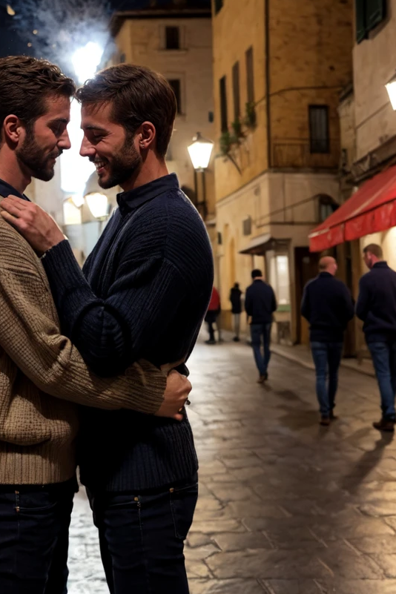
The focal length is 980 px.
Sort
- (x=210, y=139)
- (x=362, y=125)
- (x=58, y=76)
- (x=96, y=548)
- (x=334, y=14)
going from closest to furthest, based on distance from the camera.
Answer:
(x=58, y=76), (x=96, y=548), (x=362, y=125), (x=334, y=14), (x=210, y=139)

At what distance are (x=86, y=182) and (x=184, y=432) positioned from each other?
38.7 metres

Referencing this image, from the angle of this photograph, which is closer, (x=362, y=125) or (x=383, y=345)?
(x=383, y=345)

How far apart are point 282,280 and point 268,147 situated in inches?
139

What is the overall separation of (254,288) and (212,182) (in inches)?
979

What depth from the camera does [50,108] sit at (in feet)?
7.75

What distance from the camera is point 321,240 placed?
59.4 feet

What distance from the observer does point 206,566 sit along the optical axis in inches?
209

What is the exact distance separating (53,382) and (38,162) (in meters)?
0.57

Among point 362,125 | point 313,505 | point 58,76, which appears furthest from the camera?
point 362,125

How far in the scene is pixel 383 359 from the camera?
1021 centimetres

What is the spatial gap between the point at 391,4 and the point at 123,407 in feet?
53.0

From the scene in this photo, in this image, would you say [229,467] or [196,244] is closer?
[196,244]

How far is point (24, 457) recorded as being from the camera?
229 centimetres

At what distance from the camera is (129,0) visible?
4933cm

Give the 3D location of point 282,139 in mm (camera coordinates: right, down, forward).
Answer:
(2209, -4110, 25574)

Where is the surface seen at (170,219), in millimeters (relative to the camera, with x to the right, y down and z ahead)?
(-68, -189, 2363)

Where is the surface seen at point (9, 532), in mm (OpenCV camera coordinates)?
(-443, 553, 2289)

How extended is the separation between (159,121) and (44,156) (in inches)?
12.4

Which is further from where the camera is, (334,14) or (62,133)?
(334,14)

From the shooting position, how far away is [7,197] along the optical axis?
2.29 metres

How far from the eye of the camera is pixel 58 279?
89.6 inches

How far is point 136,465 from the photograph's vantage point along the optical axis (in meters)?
2.36
